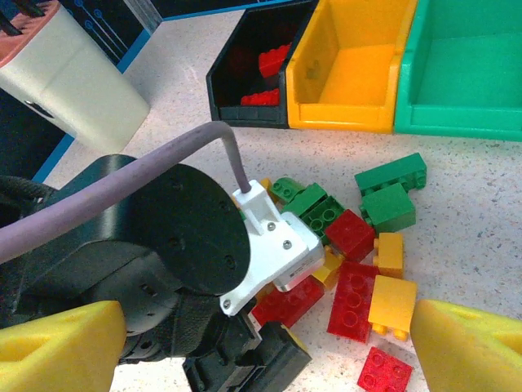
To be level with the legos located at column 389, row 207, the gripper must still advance 18.7 centimeters.
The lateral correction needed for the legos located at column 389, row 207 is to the right.
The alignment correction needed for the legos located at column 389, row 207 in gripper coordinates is 11.3 centimeters right and 6.2 centimeters down.
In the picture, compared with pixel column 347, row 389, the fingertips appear higher.
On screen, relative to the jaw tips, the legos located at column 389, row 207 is higher.
